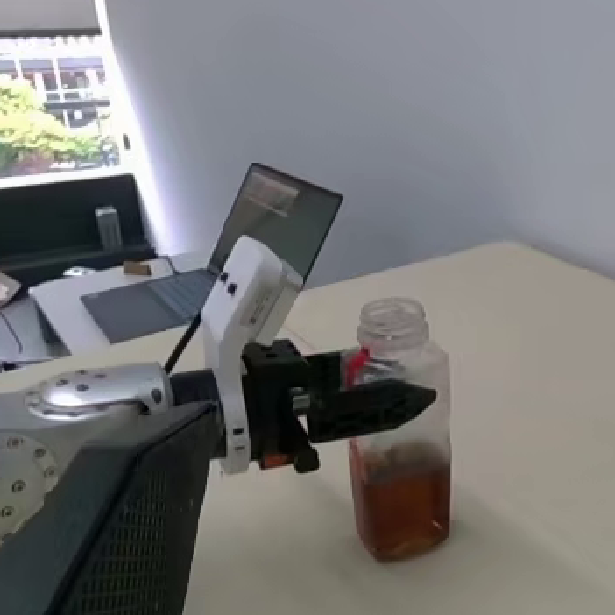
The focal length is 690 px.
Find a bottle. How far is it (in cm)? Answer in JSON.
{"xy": [400, 465], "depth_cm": 38.1}
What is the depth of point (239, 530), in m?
0.438
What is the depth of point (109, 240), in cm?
168.4
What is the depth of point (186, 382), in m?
0.318
